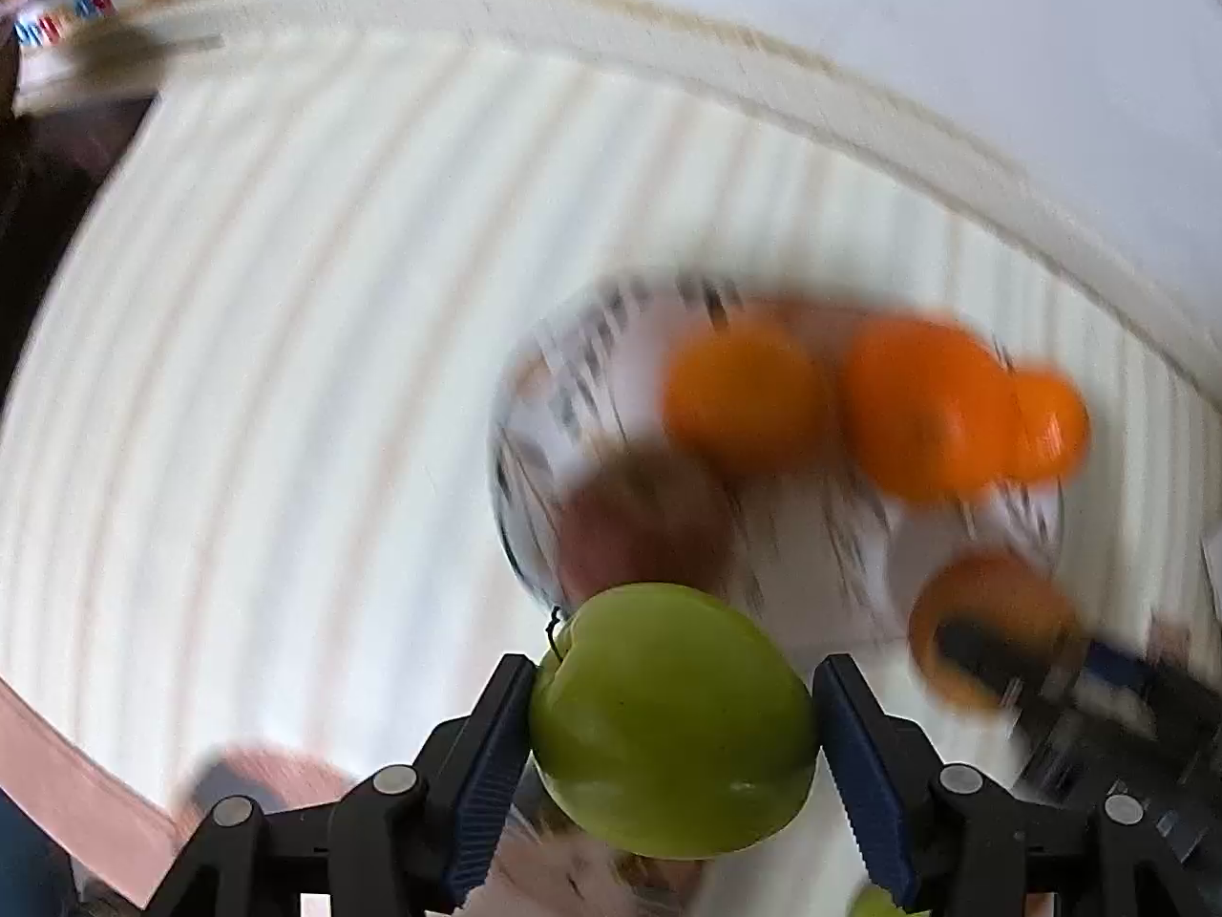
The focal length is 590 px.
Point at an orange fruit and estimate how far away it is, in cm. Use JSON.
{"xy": [741, 398], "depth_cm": 20.6}
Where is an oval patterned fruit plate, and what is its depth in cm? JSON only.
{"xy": [831, 558], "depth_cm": 26.1}
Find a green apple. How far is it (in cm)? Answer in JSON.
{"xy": [671, 722], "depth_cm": 9.1}
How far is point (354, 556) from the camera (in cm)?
22.9
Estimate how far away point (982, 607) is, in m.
0.171
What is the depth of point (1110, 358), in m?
0.330
